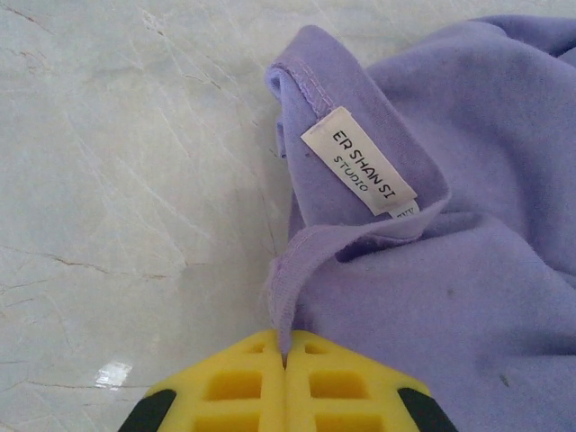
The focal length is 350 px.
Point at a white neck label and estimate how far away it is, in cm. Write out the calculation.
Position in the image: (359, 161)
Endpoints: (322, 120), (395, 211)
Apparent size = sqrt((395 - 322)^2 + (211 - 120)^2) = 117 px
True size: about 4.3 cm
Depth = focal length * true size / apparent size = 350 * 4.3 / 117 = 12.9 cm
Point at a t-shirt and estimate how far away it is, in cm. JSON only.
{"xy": [477, 288], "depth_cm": 11.9}
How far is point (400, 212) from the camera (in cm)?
13.2
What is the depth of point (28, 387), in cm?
14.7
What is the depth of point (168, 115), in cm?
15.3
